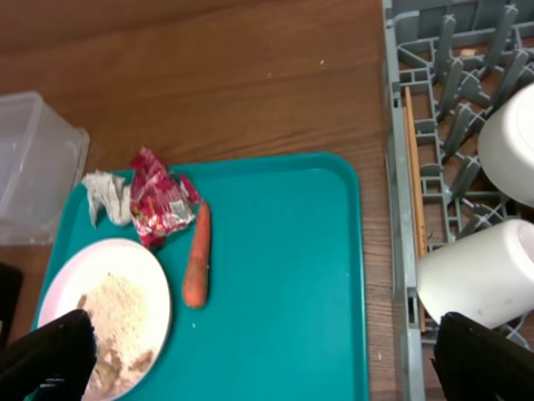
If this photo were printed on thin paper and held up to a light, would the crinkled red wrapper at pixel (164, 195) look to the left or right of the white cup at pixel (497, 273) when seen from the back?
(A) left
(B) right
Answer: B
To make the white cup at pixel (497, 273) bump the crinkled red wrapper at pixel (164, 195) by a sideways shove, should the shove go leftward or rightward, as the camera sees it?
(A) leftward
(B) rightward
Answer: A
Towing the white cup at pixel (497, 273) and the crinkled red wrapper at pixel (164, 195) away from the lens together, is the white cup at pixel (497, 273) the trailing one?
(A) no
(B) yes
Answer: B
